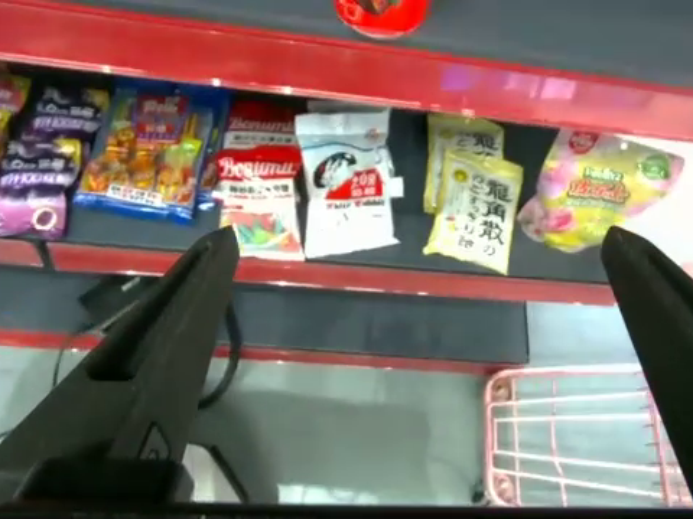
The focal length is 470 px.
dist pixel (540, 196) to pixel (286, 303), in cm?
Somewhere around 62.2 centimetres.
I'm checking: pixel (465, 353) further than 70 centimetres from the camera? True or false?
true
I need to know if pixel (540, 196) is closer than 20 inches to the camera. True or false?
false
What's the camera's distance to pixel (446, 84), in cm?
Its depth is about 32.7 centimetres.
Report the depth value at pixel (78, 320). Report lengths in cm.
That's 104.2 centimetres.
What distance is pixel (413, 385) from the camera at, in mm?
About 1120 millimetres from the camera.
